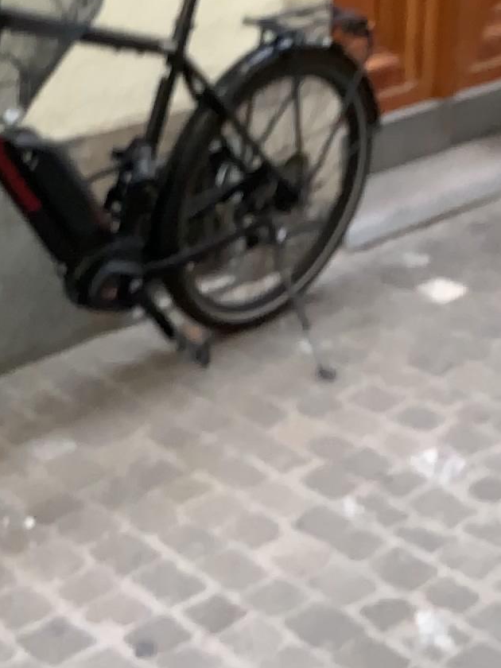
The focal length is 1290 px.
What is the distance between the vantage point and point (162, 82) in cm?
256

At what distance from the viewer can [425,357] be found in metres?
3.00

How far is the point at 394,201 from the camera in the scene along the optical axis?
12.9ft

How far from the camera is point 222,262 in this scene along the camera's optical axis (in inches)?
119

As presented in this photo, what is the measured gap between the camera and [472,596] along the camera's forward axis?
2.18 meters

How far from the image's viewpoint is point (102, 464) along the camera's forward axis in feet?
8.37

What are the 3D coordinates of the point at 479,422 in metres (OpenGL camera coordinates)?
(0.47, -0.18, -2.71)

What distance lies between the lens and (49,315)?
2.98 metres

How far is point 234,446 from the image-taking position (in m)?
2.62

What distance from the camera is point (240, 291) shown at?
3.19 metres
